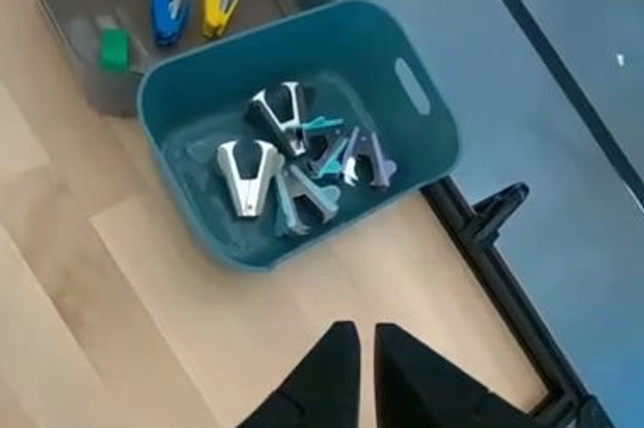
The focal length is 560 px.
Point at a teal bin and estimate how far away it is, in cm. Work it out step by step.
Position in the image: (337, 48)
Edge pixels: (247, 33), (349, 225)
Size in pixels = √((349 − 247)² + (225 − 33)²) = 217 px
True size ≈ 15.2 cm
Distance from the camera = focal length × true size / size in pixels = 560 × 15.2 / 217 = 39.2 cm
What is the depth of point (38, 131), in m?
0.381
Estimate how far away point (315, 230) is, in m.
0.413
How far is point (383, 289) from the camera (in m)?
0.441
